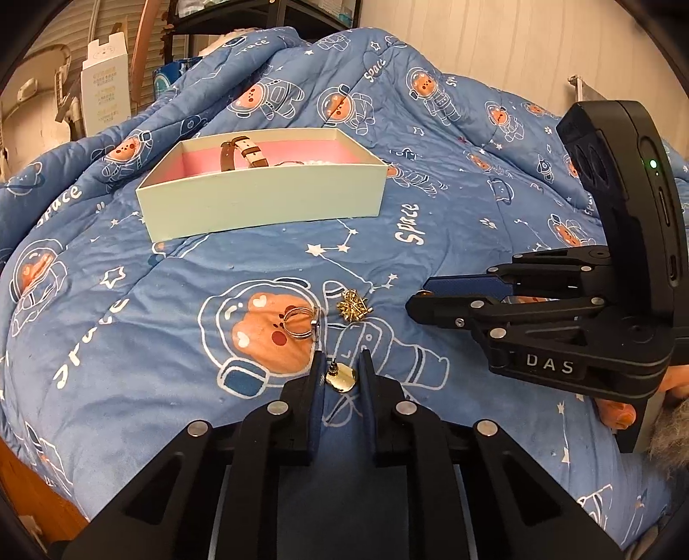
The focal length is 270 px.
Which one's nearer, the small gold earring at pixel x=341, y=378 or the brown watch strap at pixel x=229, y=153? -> Closer: the small gold earring
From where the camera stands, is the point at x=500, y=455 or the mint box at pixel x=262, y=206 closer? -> The point at x=500, y=455 sits closer.
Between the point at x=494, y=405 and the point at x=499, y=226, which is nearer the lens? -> The point at x=494, y=405 is closer.
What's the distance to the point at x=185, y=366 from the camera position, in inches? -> 4 inches, roughly.
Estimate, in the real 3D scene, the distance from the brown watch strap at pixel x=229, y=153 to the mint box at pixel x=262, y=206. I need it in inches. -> Roughly 4 inches.
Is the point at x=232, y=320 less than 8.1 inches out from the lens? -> yes
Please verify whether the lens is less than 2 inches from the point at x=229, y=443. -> no
